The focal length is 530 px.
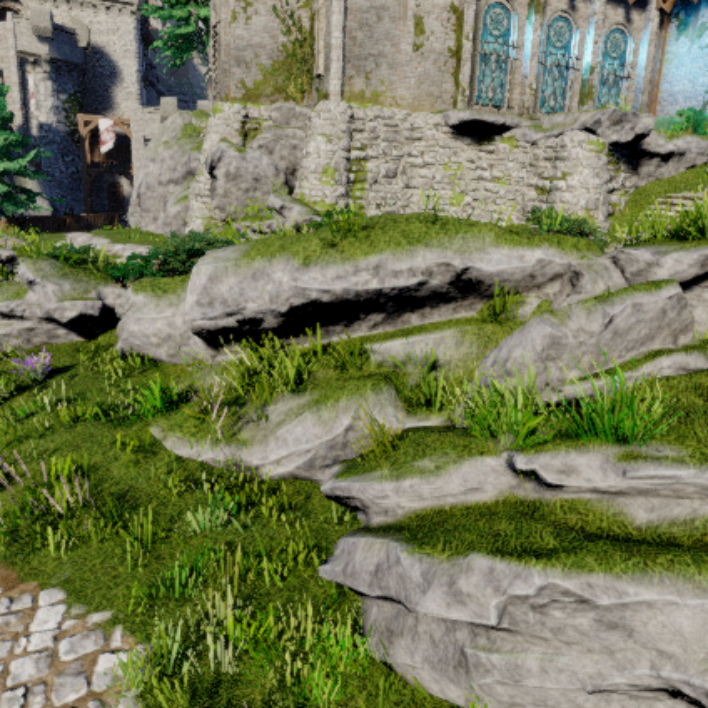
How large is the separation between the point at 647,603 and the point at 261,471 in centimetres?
534

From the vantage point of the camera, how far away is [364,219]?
9.03 m

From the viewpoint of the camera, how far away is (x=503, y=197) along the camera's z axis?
710 inches

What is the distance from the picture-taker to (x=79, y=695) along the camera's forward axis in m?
5.13

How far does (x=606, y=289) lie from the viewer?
25.2 feet

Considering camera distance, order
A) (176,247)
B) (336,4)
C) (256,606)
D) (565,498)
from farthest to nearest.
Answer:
1. (336,4)
2. (176,247)
3. (256,606)
4. (565,498)

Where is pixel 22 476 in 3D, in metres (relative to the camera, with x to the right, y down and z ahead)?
(-4.60, 1.66, 8.02)

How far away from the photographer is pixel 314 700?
5.01m

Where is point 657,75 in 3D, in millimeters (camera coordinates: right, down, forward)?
(13376, -12281, 21615)

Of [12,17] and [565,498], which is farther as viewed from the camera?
[12,17]

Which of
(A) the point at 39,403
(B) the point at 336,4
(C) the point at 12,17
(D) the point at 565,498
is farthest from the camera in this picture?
(C) the point at 12,17

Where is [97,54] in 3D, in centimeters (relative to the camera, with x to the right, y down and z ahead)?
(-2283, -2702, 4709)

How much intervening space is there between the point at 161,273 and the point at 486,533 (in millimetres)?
10215

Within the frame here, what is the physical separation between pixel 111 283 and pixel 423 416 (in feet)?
28.9

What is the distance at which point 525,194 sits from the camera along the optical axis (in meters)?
17.5

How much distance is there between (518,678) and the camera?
4197 mm

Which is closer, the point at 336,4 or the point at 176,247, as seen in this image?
the point at 176,247

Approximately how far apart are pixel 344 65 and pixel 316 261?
12.1 metres

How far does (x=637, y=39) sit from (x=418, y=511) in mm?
24501

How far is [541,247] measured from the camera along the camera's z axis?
8.25m

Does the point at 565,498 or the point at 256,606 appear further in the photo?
the point at 256,606

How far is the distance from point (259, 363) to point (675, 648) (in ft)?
25.5

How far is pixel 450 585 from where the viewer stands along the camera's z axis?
13.9ft
